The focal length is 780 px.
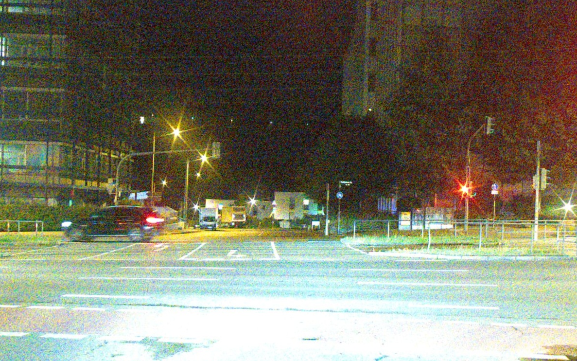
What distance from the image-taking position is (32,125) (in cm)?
5994

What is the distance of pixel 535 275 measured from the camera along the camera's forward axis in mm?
18755

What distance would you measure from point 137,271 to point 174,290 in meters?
4.77

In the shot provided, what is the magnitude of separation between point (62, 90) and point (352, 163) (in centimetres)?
2229

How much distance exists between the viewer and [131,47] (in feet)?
265

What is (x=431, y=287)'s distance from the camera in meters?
16.0

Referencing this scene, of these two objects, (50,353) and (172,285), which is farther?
(172,285)

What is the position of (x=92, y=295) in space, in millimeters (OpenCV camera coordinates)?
(-3441, 1929, 13876)

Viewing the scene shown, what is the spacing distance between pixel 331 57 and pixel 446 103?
26.7 m

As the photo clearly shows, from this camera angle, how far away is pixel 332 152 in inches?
2320

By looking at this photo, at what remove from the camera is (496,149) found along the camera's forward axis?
177ft

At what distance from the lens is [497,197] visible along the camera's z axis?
57.9m

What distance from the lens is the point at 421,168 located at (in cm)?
5463

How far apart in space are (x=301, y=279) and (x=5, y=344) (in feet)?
30.0

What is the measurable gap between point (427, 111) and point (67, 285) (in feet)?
134

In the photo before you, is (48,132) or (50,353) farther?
(48,132)

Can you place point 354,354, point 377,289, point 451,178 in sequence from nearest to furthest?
point 354,354, point 377,289, point 451,178

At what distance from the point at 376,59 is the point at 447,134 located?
88.1 ft

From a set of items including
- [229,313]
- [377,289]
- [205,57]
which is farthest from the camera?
[205,57]

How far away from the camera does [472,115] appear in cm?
5188

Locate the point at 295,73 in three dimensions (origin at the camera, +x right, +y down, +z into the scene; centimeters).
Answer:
(29, -403, 3122)

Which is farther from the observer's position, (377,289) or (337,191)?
(337,191)

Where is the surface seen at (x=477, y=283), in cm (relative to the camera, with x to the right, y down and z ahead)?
(408, 211, 1674)
